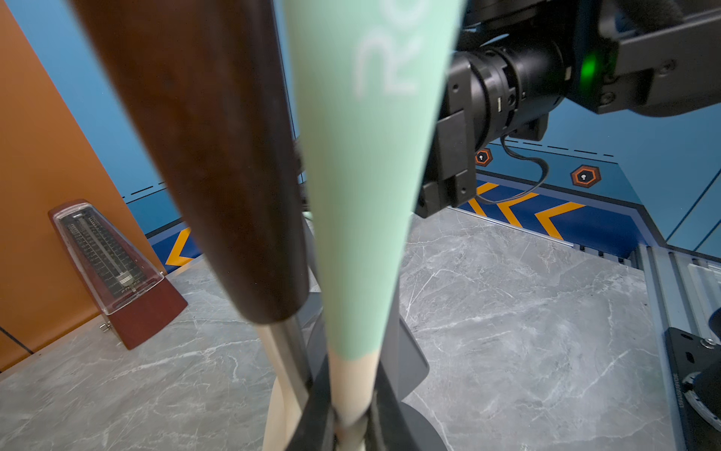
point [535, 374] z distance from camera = 0.318 m
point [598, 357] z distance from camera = 0.331 m
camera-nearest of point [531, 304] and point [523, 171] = point [531, 304]
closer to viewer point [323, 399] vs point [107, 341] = point [323, 399]
